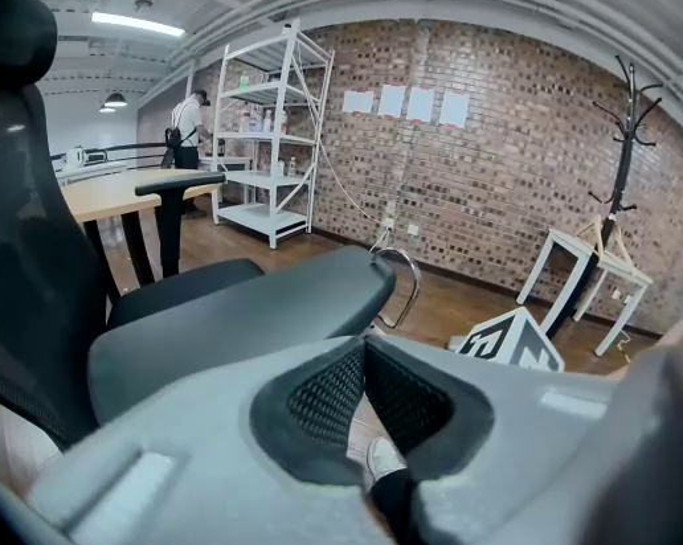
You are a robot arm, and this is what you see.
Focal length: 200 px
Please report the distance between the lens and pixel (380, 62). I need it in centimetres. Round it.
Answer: 118 cm.
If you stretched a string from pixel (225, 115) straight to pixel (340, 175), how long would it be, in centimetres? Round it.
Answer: 211 cm.
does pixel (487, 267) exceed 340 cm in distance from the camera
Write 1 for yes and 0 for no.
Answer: 0
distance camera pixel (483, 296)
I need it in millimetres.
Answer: 1559 mm.
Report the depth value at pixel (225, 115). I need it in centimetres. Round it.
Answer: 216 cm.
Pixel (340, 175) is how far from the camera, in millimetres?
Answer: 1855 mm.
